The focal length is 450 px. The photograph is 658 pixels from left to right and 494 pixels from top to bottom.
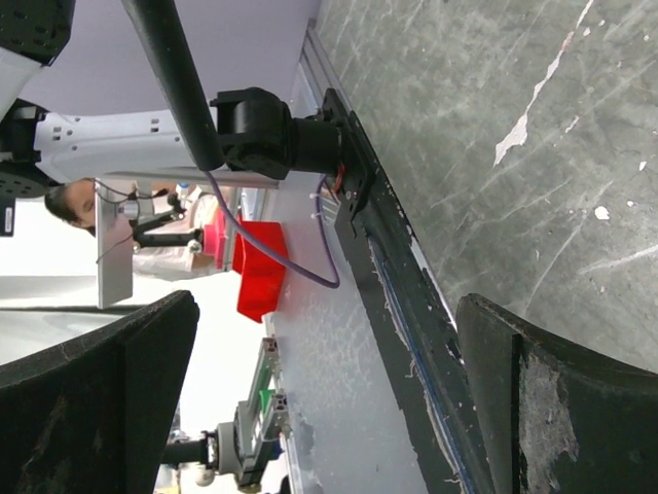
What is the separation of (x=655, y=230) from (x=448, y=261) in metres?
0.16

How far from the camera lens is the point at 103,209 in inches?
40.63

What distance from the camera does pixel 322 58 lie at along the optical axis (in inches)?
25.48

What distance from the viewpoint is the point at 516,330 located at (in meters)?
0.10

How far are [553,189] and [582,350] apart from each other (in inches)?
7.11

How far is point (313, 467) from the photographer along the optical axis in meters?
0.64

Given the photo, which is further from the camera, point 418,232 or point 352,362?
point 352,362

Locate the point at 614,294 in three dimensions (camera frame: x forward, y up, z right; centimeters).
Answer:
(20.8, -2.3, 13.7)

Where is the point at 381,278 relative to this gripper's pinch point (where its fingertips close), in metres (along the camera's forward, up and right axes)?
(0.286, -0.013, 0.053)

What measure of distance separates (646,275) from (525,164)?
0.10 m

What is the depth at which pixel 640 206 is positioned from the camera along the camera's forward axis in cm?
19.8

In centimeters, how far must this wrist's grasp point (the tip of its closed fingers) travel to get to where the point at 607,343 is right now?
15.3

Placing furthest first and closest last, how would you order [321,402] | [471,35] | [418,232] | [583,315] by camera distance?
[321,402] → [418,232] → [471,35] → [583,315]

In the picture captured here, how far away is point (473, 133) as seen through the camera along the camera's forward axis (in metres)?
0.32

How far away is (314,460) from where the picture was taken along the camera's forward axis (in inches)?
24.90

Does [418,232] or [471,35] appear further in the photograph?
[418,232]

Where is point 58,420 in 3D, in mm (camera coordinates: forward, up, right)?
(78, -30, -47)

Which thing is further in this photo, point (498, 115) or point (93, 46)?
point (93, 46)

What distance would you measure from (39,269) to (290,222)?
3.09 metres

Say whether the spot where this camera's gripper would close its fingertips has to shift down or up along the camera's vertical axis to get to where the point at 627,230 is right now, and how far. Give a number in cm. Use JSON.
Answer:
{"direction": "up", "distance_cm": 2.6}

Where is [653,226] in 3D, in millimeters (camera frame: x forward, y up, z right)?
(191, 9, 144)

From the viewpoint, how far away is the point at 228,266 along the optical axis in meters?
1.64

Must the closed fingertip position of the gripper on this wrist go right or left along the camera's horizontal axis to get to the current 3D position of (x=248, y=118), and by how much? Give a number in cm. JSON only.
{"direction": "left", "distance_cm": 8.4}

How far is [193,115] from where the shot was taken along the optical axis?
6.65 inches

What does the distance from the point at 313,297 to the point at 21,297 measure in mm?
3339

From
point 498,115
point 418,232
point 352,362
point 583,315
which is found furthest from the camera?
point 352,362

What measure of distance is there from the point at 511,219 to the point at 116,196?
1010mm
